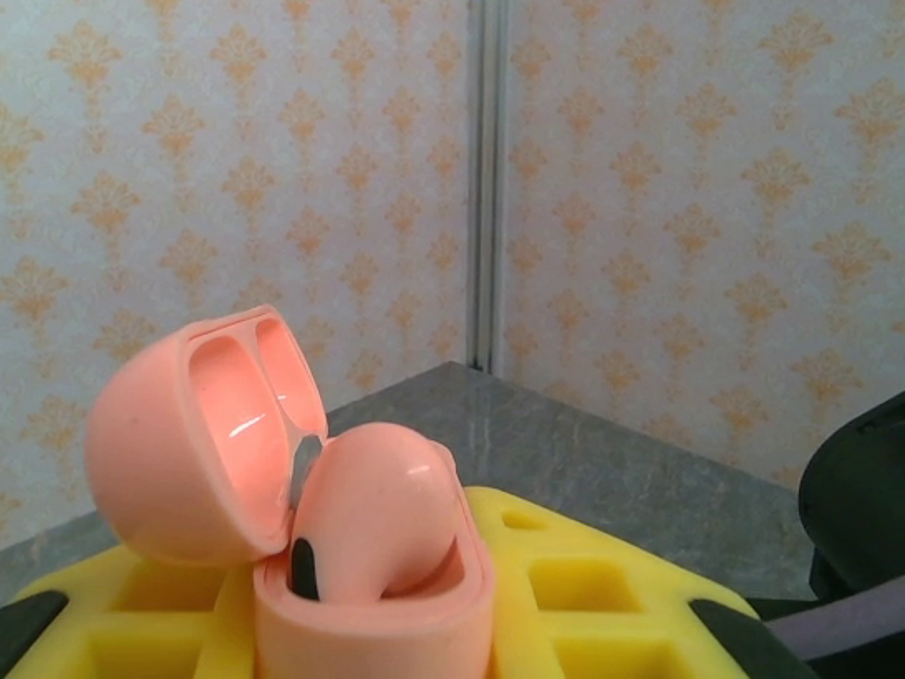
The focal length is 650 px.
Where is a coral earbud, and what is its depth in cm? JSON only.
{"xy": [377, 520], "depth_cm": 5.8}
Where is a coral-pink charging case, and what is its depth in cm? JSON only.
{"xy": [199, 423], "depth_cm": 5.5}
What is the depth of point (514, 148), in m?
0.838
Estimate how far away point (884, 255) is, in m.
0.567
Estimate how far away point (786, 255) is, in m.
0.626
